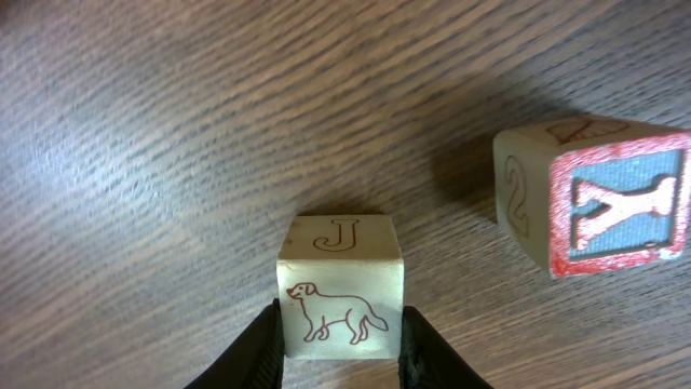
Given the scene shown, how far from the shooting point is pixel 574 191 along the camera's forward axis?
0.242ft

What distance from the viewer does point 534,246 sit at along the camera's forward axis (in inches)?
3.35

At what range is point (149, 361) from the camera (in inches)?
5.11

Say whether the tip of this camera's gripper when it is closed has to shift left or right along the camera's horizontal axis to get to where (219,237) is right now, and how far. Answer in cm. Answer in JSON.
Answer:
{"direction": "left", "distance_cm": 3.9}

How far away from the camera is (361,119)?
9.9 centimetres

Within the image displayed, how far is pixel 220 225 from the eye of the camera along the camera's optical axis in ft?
0.36

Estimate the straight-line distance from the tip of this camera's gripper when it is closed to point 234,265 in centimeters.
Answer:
4.2

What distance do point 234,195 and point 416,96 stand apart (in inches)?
2.40

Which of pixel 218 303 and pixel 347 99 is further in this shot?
pixel 218 303

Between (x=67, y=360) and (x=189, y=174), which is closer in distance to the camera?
(x=189, y=174)

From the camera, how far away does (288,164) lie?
10.4cm

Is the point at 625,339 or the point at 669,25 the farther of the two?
the point at 625,339

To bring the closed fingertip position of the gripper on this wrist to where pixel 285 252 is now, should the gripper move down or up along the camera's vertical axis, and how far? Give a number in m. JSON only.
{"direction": "up", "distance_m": 0.020}

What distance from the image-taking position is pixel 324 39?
0.303 feet

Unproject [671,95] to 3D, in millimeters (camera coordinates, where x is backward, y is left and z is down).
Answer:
(-95, -90, -27)

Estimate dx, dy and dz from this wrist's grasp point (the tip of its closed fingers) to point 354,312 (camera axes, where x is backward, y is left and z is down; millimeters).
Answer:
(7, -3, -5)

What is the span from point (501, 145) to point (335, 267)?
0.06 metres

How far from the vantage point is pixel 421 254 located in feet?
0.37

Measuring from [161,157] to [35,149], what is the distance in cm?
3.8

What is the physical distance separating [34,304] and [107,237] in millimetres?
42

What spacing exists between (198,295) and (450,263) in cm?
8.6

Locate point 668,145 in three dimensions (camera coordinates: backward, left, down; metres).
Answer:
(-0.070, -0.066, -0.010)

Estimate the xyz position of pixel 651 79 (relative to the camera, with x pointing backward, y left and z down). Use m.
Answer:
(-0.094, -0.084, -0.031)

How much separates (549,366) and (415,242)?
7.3 centimetres

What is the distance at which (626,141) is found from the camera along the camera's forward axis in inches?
2.76
